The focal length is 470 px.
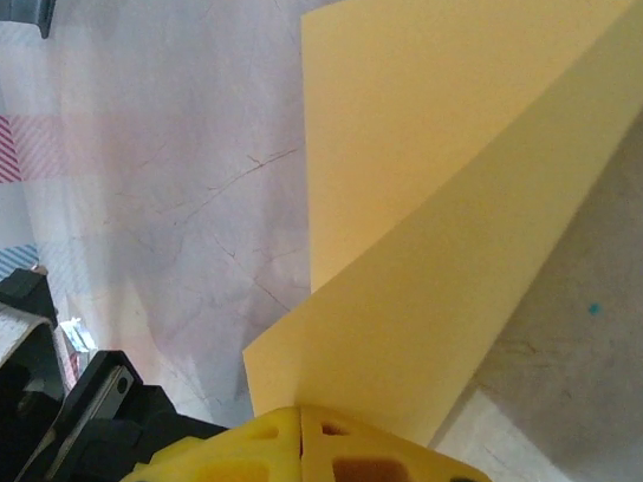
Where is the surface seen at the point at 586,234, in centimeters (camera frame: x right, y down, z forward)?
(4.2, -0.1, 7.5)

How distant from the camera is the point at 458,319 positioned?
0.287 feet

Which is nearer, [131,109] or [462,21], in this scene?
[462,21]

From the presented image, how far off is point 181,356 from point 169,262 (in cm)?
5.0

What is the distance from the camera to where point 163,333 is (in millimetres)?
242

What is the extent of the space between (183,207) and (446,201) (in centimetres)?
13.3

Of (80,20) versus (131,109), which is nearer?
(131,109)

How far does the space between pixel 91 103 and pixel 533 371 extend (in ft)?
0.879

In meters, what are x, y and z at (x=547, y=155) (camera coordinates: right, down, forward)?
(0.034, -0.013, 0.073)

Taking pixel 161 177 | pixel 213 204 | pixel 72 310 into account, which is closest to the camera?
pixel 213 204

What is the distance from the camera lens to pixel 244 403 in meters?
0.182

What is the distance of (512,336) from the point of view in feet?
0.288

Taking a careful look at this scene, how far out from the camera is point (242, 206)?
6.05 inches

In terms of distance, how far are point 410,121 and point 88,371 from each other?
0.149 metres

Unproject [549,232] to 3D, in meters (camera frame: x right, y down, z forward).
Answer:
(0.037, -0.001, 0.077)

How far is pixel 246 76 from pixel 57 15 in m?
0.221

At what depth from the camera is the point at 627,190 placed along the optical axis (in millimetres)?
70

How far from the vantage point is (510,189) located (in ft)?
0.252

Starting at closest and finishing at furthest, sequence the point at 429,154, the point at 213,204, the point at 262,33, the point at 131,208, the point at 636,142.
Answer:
the point at 636,142 → the point at 429,154 → the point at 262,33 → the point at 213,204 → the point at 131,208

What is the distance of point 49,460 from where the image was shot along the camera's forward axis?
13.9 centimetres

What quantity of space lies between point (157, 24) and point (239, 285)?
0.106 m

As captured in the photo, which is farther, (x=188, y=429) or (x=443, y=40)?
(x=188, y=429)

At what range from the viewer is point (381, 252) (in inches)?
3.71
